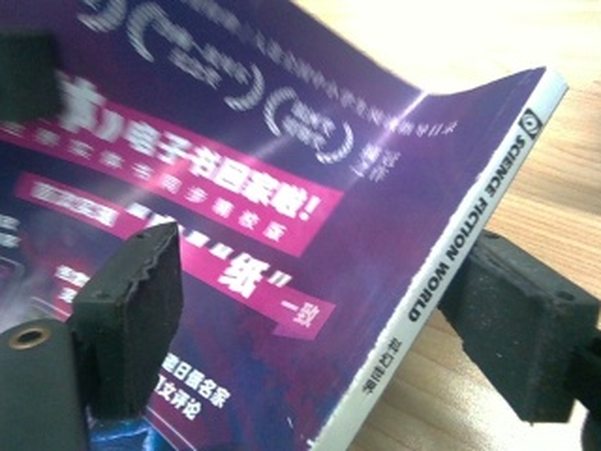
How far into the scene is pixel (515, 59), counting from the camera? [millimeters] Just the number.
225
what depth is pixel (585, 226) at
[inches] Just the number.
6.2
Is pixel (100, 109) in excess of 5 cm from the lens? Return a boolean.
true
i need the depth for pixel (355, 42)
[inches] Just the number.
10.9
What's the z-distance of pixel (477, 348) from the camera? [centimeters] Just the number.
8.1
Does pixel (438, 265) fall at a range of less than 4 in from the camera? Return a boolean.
true
